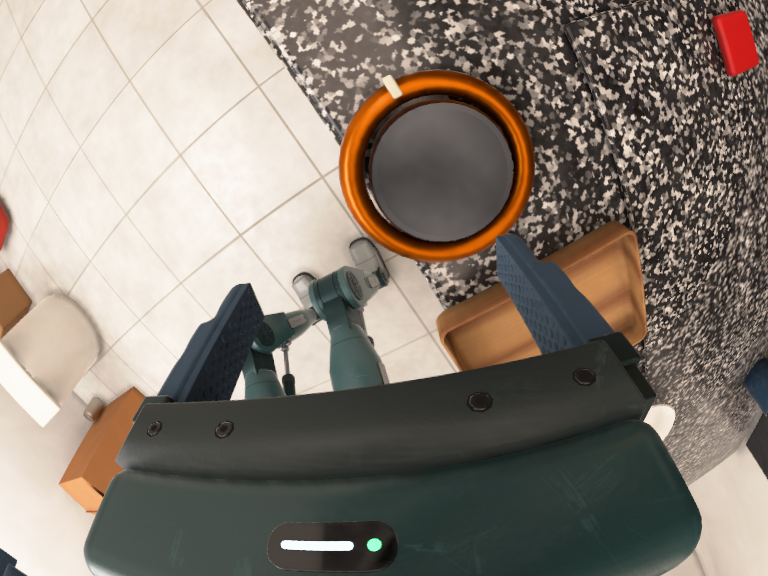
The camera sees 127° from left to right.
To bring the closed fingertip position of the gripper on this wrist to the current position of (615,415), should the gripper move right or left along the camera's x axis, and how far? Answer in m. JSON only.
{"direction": "right", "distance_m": 0.044}

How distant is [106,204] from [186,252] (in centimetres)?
44.3

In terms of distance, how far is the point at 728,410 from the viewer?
17.10 inches

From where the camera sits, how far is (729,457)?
2.096 feet

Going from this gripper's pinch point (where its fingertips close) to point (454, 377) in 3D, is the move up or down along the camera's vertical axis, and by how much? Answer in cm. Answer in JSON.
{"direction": "down", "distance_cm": 2.1}

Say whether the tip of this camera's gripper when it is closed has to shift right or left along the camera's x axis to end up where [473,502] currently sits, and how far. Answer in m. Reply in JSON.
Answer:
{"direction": "right", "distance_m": 0.018}

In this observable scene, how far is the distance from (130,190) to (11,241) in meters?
1.10

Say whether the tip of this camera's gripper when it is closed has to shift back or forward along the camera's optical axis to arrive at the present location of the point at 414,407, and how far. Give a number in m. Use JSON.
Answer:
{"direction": "back", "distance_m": 0.093}

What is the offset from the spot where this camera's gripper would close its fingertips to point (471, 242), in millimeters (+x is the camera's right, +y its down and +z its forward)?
(63, -26, 73)

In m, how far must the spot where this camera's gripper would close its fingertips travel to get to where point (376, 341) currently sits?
1.32

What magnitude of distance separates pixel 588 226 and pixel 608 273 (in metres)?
0.05

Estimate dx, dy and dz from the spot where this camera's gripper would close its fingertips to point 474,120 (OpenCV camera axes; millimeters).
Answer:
(57, -92, 26)

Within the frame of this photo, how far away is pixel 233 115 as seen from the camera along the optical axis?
980 mm

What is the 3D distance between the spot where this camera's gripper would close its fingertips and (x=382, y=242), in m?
0.08

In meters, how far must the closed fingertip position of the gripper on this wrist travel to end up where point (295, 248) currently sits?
1.13

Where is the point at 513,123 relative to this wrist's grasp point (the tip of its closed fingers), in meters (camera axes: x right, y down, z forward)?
(0.084, -0.096, 0.032)

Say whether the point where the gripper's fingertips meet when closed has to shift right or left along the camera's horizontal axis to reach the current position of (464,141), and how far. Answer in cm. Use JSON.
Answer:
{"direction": "right", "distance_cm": 5.1}

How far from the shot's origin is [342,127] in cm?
20.9

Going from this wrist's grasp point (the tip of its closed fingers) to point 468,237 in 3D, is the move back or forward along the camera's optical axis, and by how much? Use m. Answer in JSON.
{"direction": "forward", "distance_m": 0.075}

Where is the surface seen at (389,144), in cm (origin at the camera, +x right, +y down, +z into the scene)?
(0.3, -8.2, 18.6)
